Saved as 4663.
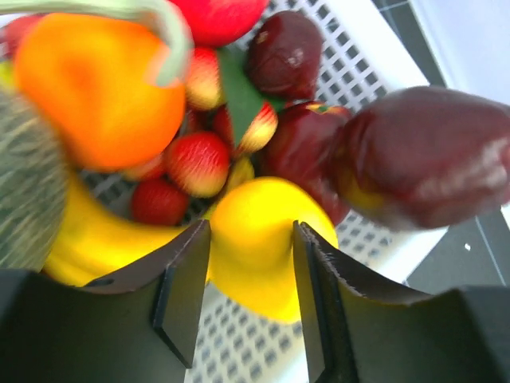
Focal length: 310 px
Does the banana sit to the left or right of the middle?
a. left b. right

a

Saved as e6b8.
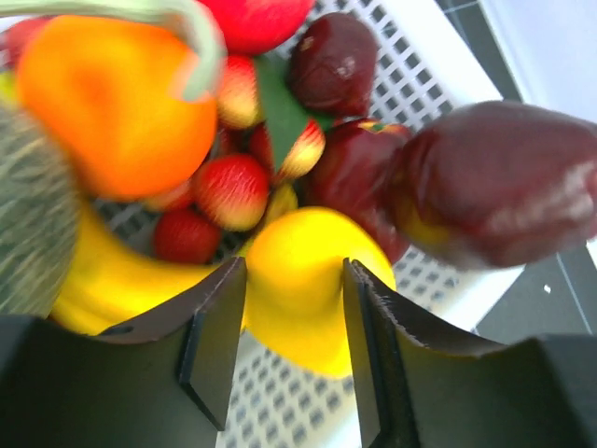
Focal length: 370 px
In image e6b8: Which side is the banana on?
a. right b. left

b

